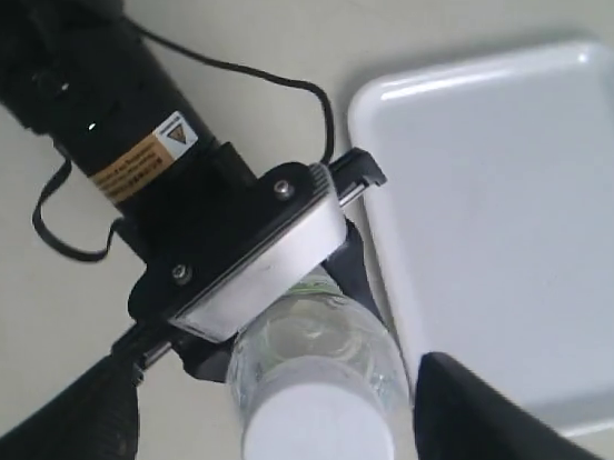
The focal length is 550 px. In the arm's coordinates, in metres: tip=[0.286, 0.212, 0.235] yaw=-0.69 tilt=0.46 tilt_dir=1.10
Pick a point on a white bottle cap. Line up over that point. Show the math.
White bottle cap: at (316, 447)
Spot straight below the gripper: (285, 379)
Gap right in the image ≈ 0.008 m
Gap up in the image ≈ -0.016 m
Image right, in the arm's axes = (cos(yaw), sin(yaw)) = (cos(-0.69), sin(-0.69)) = (0.771, -0.637)
Image up, in the arm's axes = (-sin(yaw), cos(yaw)) = (0.637, 0.771)
Move = gap right · image right + gap up · image up = 0.008 · (0.771, -0.637) + (-0.016) · (0.637, 0.771) = (-0.004, -0.017) m
New position = tip + move = (0.286, 0.212) + (-0.004, -0.017) = (0.282, 0.195) m
Distance to move = √((-0.004)² + (-0.017)²) = 0.017 m
Lined up already (within 0.02 m)? 0.017 < 0.02, so yes
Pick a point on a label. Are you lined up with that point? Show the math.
Label: at (174, 138)
Spot straight below the gripper: (285, 379)
Gap right in the image ≈ -0.052 m
Gap up in the image ≈ 0.087 m
Image right, in the arm's axes = (cos(yaw), sin(yaw)) = (cos(-0.69), sin(-0.69)) = (0.771, -0.637)
Image up, in the arm's axes = (-sin(yaw), cos(yaw)) = (0.637, 0.771)
Move = gap right · image right + gap up · image up = -0.052 · (0.771, -0.637) + 0.087 · (0.637, 0.771) = (0.015, 0.100) m
New position = tip + move = (0.286, 0.212) + (0.015, 0.100) = (0.301, 0.312) m
Distance to move = √(0.015² + 0.100²) = 0.101 m
Lined up (within 0.02 m)? 0.101 ≥ 0.02, so no
